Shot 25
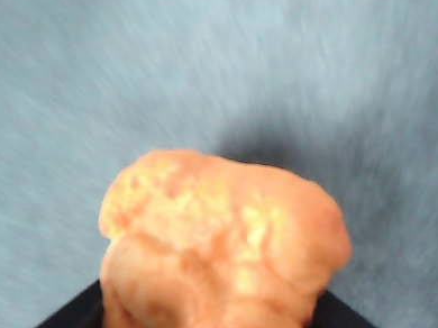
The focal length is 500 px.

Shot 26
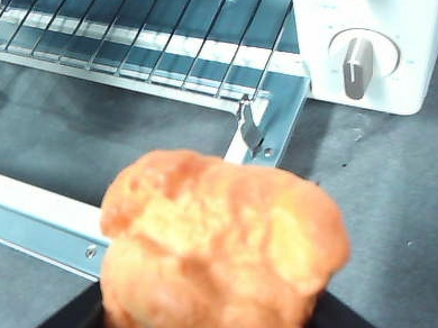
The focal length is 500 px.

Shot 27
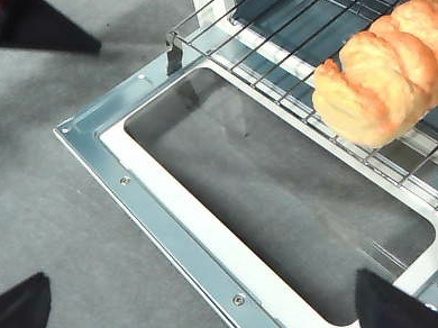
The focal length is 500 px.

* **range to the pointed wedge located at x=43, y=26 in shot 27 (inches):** 14.9
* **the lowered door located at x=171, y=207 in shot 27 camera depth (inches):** 13.8
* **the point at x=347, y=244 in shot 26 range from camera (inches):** 4.2
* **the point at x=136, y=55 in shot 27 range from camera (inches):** 19.8
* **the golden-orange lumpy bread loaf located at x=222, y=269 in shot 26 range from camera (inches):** 3.8
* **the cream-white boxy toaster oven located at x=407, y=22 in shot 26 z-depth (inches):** 9.7
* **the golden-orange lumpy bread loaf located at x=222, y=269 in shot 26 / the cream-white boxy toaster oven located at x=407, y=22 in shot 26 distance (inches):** 7.7
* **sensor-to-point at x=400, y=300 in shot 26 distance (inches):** 11.2
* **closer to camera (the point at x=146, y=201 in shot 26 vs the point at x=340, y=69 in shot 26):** point at x=146, y=201 in shot 26
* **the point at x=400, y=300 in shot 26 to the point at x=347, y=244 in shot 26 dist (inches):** 8.0
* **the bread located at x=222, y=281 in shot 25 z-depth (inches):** 3.5
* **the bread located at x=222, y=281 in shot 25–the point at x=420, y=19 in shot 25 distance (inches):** 4.4
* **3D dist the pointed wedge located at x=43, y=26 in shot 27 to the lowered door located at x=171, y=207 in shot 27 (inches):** 6.7
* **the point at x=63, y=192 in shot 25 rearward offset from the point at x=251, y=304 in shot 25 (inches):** 3.1
